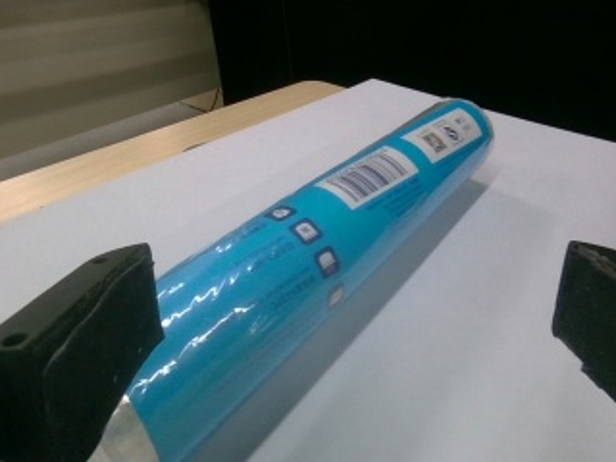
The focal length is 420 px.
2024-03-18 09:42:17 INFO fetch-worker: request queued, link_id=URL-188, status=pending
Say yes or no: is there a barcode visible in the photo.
Yes
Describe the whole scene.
A long blue cylindrical roll in shiny clear wrapping lies on a white surface, with a barcode and small icons printed on it. Two black gripper fingers show at the left and right edges. Behind the white surface are a light wooden edge and a dark background.
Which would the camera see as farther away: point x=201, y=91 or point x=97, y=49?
point x=201, y=91
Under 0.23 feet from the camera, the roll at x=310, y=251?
nope
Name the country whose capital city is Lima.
Peru
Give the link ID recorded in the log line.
URL-188
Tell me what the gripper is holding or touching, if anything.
Nothing; its jaws are open
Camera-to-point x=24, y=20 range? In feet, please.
3.9 feet
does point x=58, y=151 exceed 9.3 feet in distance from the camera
nope
